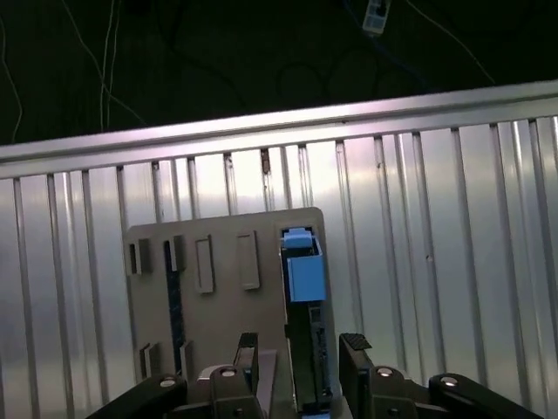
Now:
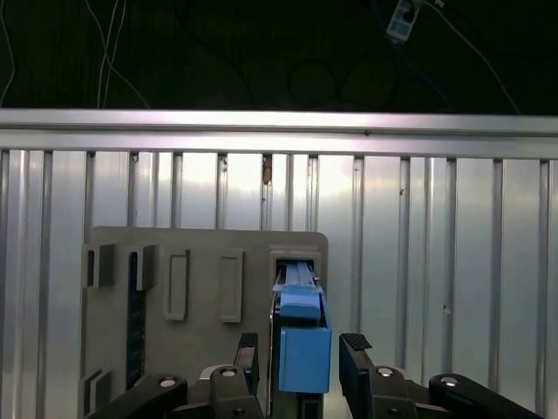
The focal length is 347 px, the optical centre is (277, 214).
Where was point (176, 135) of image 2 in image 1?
[186, 143]
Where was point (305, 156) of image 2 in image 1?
[295, 147]
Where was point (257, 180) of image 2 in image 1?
[258, 171]
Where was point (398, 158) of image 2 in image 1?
[371, 138]
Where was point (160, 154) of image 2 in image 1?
[176, 161]
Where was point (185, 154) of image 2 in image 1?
[196, 157]
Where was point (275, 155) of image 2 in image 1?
[270, 149]
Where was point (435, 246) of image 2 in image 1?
[412, 207]
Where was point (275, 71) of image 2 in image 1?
[263, 77]
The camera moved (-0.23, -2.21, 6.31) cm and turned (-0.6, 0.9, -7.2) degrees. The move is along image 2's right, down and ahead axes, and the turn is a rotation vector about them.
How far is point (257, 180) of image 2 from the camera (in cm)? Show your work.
In image 1: (258, 171)
Lens distortion: small
With the camera's turn undone = (258, 171) rotated by (0.6, -0.9, 7.2) degrees = (258, 165)
Shift in y = 165 - 180 = -15 px
Pixels from centre = 165 - 214 = -49 px
Depth = (focal length × move down - pixels from centre × move ahead) / shift = (347 × (-2.21) - (-49) × 6.31) / (-15) = (-766.87 - (-309.19)) / (-15) = -457.68 / (-15) = 30.5 cm
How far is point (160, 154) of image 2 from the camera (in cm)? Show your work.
In image 1: (176, 161)
Lens distortion: small
With the camera's turn undone = (176, 161) rotated by (0.6, -0.9, 7.2) degrees = (178, 144)
Shift in x = 178 - 160 = 18 px
Pixels from centre = 178 - 277 = -99 px
Depth = (focal length × move right - pixels from centre × move ahead) / shift = (347 × (-0.23) - (-99) × 6.31) / 18 = (-79.81 - (-624.69)) / 18 = 544.88 / 18 = 30.3 cm
